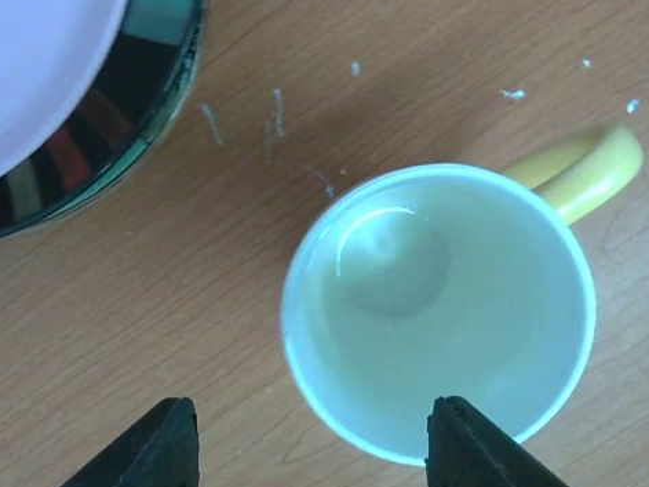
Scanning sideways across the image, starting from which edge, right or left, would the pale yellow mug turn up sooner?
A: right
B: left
A

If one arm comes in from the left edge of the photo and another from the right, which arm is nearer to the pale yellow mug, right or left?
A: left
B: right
B

